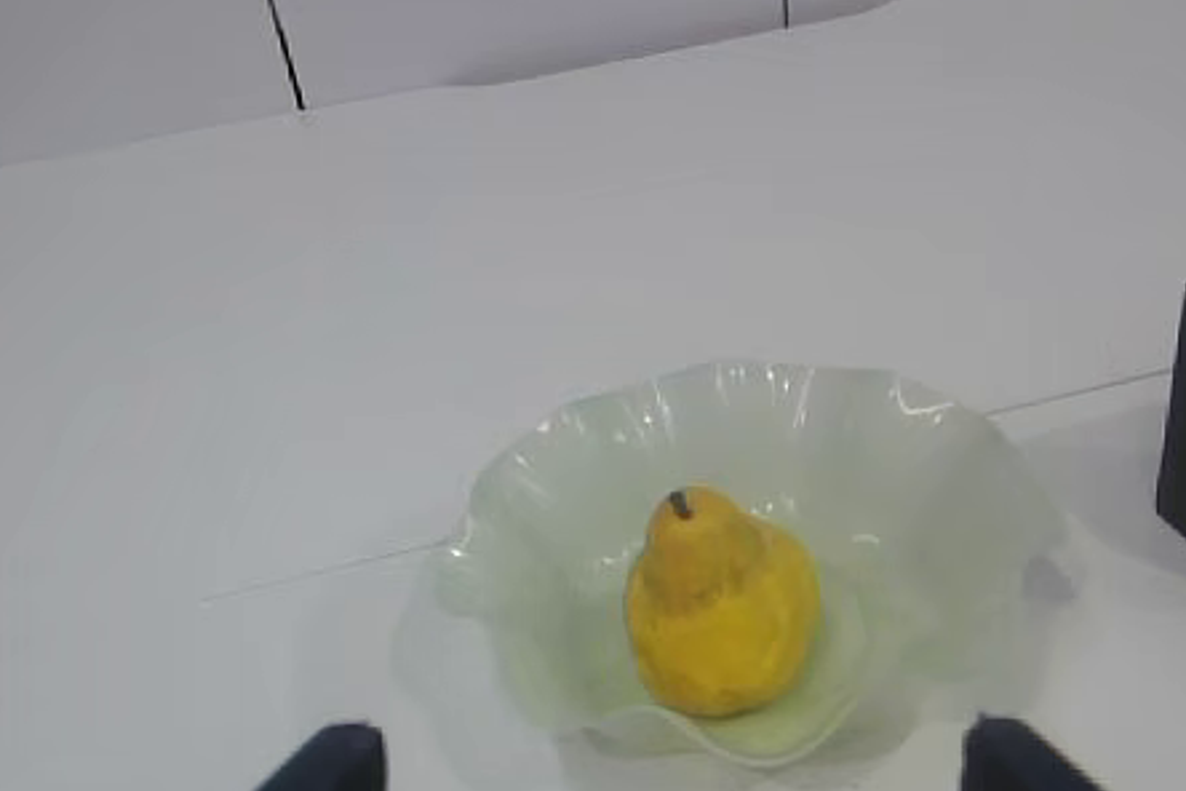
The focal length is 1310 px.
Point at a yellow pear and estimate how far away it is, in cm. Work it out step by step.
Position in the image: (722, 607)
Edge pixels: (629, 574), (813, 646)
Apparent size = √((813 - 629)² + (646 - 574)²) = 198 px
Physical size ≈ 6.8 cm
Distance from the camera = focal length · physical size / apparent size = 1310 · 6.8 / 198 = 45.0 cm
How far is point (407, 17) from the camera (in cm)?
102.7
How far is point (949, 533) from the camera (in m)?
0.494
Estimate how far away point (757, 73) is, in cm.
100.1
